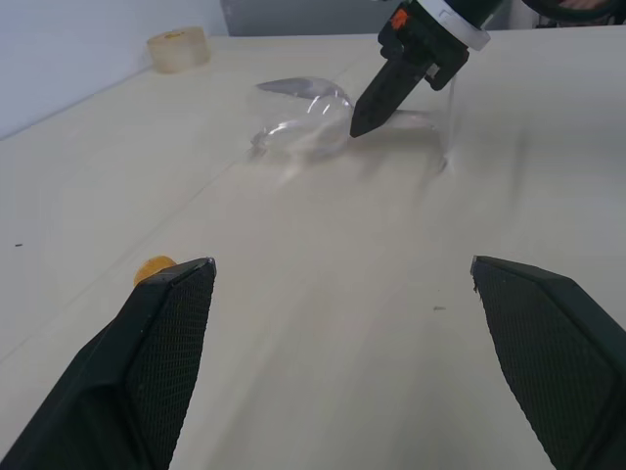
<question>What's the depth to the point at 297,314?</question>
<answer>It's roughly 8.9 in from the lens.</answer>
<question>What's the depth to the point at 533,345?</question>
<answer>It's roughly 2.9 in from the lens.</answer>
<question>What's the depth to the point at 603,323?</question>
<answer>It's roughly 2.5 in from the lens.</answer>
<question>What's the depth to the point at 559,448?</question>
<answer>It's roughly 2.6 in from the lens.</answer>
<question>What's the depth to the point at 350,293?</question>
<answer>It's roughly 9.1 in from the lens.</answer>
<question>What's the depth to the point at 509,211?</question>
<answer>It's roughly 10.4 in from the lens.</answer>
